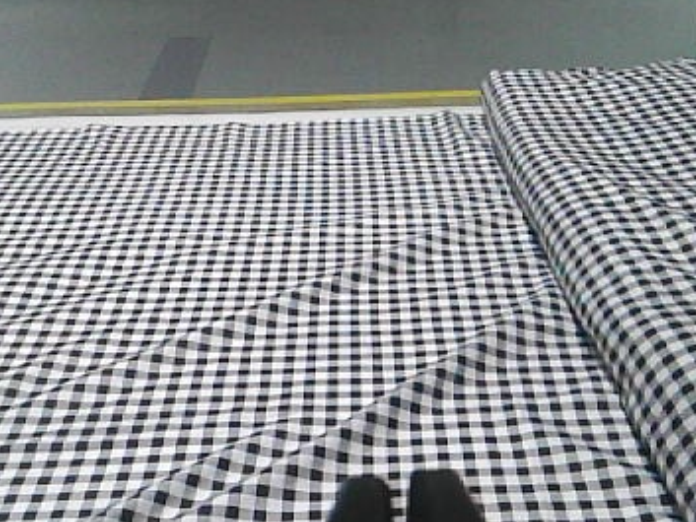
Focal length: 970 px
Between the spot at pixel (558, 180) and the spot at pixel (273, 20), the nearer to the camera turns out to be the spot at pixel (558, 180).
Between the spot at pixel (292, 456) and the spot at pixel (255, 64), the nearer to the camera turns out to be the spot at pixel (292, 456).
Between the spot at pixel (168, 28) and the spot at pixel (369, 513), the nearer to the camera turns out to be the spot at pixel (369, 513).
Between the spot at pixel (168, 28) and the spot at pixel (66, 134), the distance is 2.60 meters.
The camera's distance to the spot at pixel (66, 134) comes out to 1.50 meters.
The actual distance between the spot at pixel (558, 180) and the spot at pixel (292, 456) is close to 0.48 meters.
